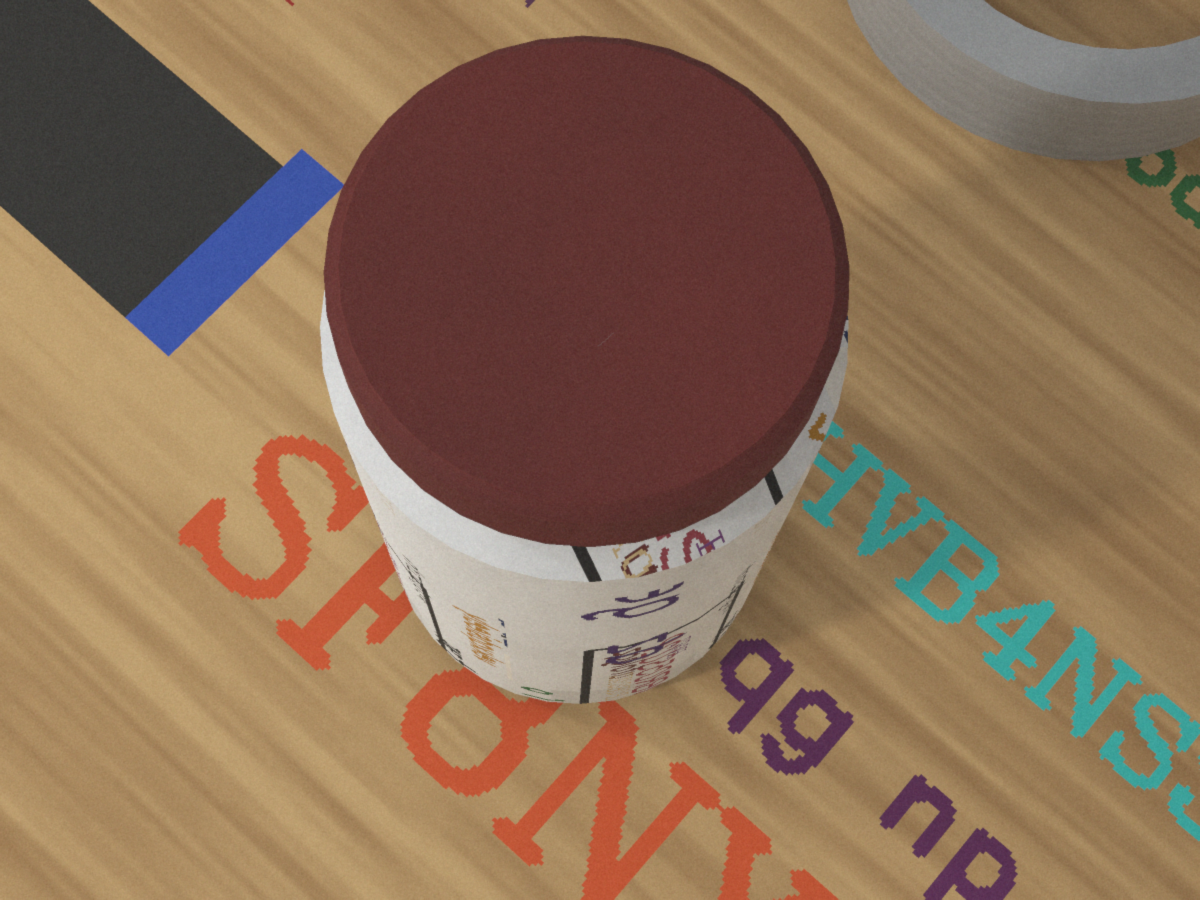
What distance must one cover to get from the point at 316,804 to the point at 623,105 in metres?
0.152

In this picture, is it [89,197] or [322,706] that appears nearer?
[322,706]

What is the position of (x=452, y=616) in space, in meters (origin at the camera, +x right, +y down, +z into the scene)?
(-0.023, 0.025, 0.268)

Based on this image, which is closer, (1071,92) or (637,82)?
(637,82)

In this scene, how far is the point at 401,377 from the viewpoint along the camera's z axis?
0.665 feet

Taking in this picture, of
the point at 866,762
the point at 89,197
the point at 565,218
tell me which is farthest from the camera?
the point at 89,197

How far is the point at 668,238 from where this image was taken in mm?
208

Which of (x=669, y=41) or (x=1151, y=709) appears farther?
(x=669, y=41)

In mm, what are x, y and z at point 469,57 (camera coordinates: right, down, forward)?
(-26, -79, 354)

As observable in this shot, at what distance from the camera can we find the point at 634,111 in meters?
0.213

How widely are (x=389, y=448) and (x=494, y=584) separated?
29 millimetres

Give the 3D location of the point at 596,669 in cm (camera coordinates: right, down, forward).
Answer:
(-0.1, 3.5, 27.8)

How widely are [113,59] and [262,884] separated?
0.165 m

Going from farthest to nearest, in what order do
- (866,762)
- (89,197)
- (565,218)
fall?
(89,197)
(866,762)
(565,218)

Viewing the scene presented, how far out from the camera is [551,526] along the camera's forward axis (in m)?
0.202

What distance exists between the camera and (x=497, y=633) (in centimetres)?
26.1

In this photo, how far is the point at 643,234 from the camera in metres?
0.209

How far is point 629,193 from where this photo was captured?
210 millimetres

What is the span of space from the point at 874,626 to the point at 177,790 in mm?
129

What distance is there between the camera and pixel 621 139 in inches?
8.35

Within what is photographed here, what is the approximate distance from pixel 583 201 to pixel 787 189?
25mm

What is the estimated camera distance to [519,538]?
214 millimetres
